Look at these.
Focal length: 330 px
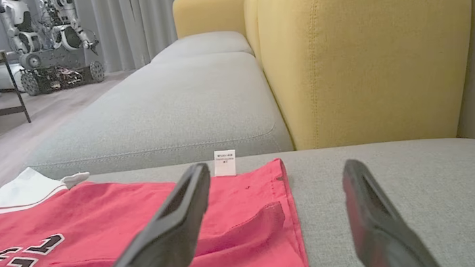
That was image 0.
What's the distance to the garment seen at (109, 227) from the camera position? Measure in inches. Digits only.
13.3

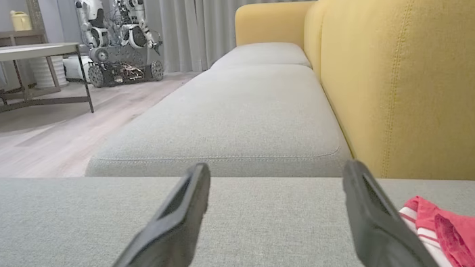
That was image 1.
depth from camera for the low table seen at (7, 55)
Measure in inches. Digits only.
77.3

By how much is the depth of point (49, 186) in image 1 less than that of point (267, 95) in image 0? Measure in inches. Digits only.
16.1

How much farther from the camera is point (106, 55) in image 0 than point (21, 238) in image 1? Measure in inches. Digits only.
134.9

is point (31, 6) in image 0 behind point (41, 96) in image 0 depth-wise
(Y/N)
Y

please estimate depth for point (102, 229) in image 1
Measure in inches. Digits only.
14.4

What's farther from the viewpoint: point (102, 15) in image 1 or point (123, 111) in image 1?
point (102, 15) in image 1

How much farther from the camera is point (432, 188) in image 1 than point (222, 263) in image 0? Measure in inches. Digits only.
6.0

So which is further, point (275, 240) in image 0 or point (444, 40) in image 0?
point (444, 40) in image 0

